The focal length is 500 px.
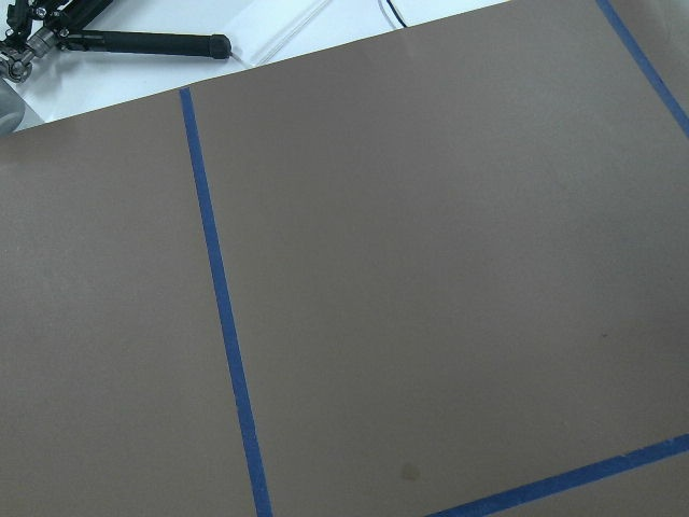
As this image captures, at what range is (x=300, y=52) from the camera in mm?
586

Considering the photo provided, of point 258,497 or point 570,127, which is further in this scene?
point 570,127

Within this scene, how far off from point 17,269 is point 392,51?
0.376m

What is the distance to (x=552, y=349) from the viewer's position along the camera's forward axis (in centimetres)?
35.6

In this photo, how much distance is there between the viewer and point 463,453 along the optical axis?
335 millimetres

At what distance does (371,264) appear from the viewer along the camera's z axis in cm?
39.0

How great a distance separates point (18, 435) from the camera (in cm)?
36.0

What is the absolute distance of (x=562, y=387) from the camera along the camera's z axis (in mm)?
346

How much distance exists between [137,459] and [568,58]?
18.97 inches

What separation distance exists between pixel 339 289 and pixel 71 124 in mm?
298

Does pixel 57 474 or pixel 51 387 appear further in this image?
pixel 51 387

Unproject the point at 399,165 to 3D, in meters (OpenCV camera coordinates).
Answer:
(0.046, -0.081, 0.420)

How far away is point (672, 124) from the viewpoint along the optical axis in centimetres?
41.7

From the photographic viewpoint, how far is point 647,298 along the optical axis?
36.5 centimetres

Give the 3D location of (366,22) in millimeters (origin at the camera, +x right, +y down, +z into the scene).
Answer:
(25, -285, 595)

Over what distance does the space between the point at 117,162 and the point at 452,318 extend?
1.037ft

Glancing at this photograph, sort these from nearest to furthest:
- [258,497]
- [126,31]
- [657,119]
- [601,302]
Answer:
1. [258,497]
2. [601,302]
3. [657,119]
4. [126,31]

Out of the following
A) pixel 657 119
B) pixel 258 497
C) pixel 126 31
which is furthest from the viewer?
pixel 126 31

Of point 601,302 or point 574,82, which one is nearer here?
point 601,302

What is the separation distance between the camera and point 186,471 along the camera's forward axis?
343 mm

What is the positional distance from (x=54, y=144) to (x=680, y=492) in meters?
0.558

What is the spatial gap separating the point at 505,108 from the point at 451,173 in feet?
0.267

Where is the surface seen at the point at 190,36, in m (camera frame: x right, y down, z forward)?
(-0.182, -0.264, 0.586)
